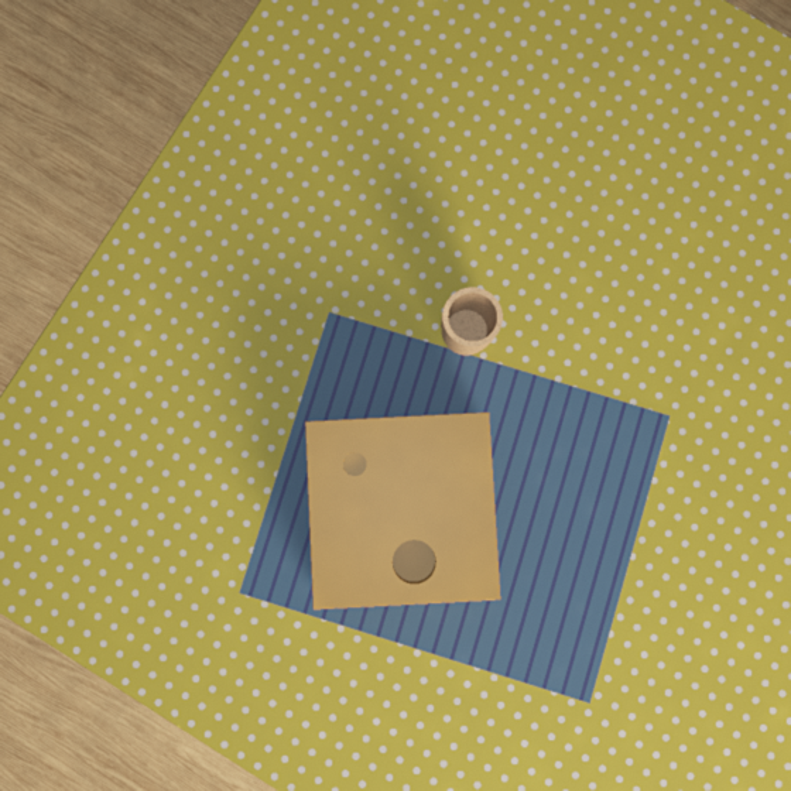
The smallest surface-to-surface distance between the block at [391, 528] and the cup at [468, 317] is 6 cm.
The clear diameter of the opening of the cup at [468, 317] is 4 cm.
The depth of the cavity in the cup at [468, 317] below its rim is 7 cm.
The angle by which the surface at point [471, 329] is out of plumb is 90 degrees.
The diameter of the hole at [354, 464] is 2 cm.
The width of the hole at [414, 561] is 4 cm.
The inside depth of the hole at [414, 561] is 2 cm.
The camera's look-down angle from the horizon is 84 degrees.
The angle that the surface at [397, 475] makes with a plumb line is 90 degrees.
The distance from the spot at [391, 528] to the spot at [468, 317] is 23 cm.
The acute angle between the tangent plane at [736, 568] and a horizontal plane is 0 degrees.
